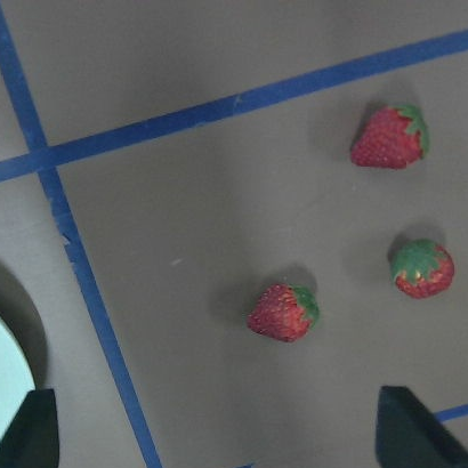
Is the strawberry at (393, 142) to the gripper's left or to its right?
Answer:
Pretty sure it's right.
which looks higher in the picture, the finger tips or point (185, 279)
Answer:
In the picture, point (185, 279) appears higher than the finger tips.
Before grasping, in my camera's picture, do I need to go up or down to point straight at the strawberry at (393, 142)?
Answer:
I'd say up.
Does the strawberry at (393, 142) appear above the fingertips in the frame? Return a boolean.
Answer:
True.
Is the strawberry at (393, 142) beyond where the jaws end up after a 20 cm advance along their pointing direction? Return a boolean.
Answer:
False
